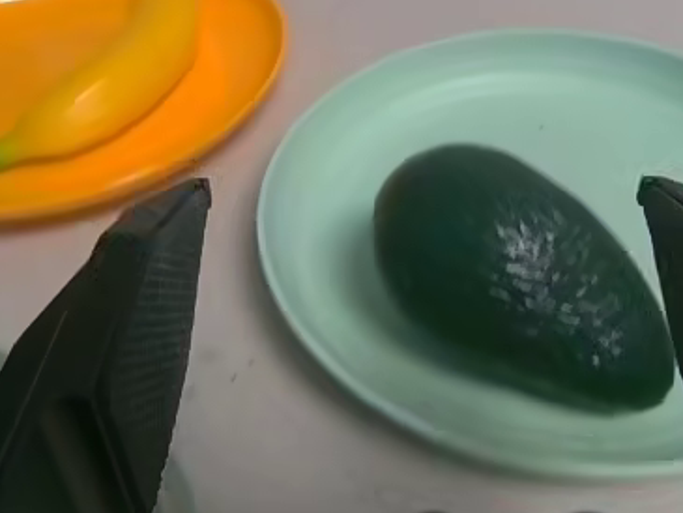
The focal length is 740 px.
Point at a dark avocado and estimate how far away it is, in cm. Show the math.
Position in the image: (523, 274)
Edges: (394, 170), (653, 405)
Apparent size = √((653 − 394)² + (405 − 170)²) = 350 px
True size ≈ 8.2 cm
Depth = focal length × true size ÷ apparent size = 740 × 8.2 ÷ 350 = 17.3 cm
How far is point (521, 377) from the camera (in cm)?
17.7
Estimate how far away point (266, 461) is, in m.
0.186
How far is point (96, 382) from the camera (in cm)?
7.9
